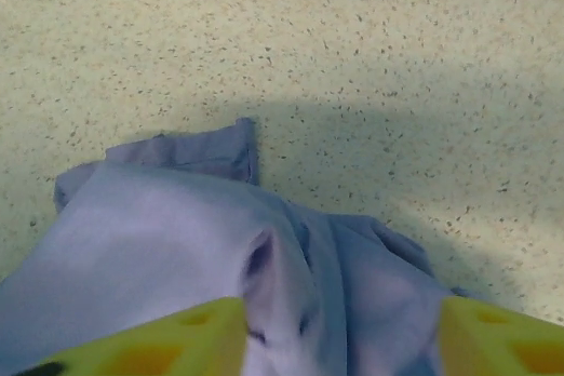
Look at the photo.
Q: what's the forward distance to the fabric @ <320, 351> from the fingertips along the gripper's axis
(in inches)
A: 2.3
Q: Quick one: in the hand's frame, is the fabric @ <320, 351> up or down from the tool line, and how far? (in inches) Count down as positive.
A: 3.2
